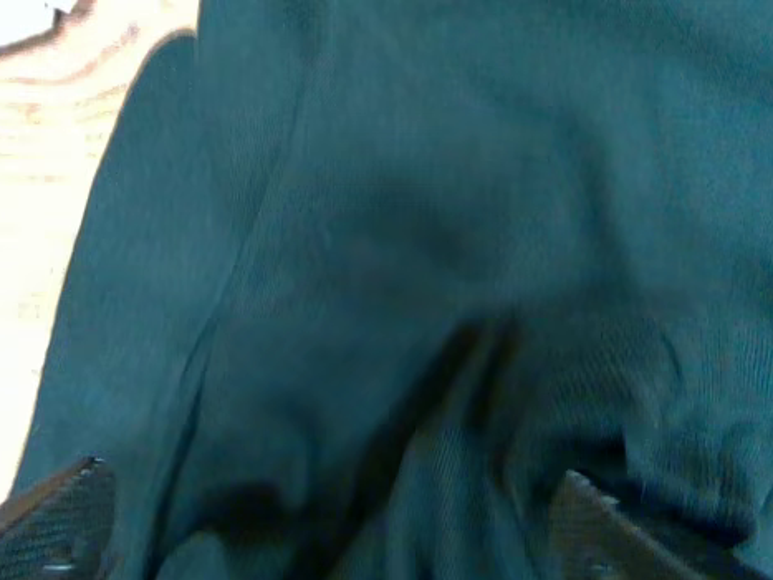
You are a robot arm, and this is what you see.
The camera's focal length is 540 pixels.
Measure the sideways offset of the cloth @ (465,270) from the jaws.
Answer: 42 mm right
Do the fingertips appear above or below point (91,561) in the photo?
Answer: above
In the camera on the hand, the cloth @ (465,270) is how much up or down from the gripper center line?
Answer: 3 mm up
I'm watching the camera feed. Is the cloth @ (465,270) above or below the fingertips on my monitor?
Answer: above
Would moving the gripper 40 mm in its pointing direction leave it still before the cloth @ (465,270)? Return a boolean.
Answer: true
